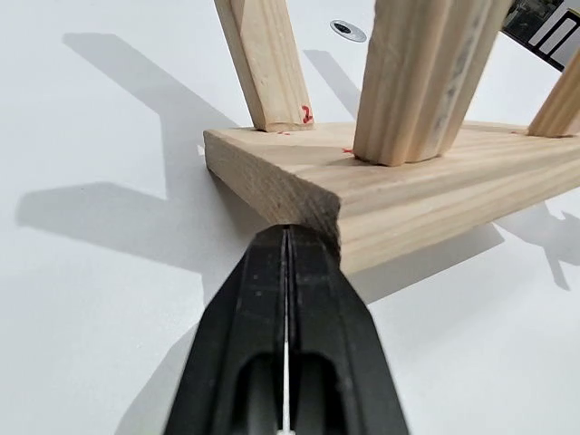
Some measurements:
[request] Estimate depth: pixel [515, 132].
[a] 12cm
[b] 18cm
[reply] [b] 18cm
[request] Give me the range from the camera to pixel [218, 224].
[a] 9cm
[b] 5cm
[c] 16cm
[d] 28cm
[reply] [c] 16cm
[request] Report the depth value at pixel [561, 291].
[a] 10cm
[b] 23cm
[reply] [b] 23cm
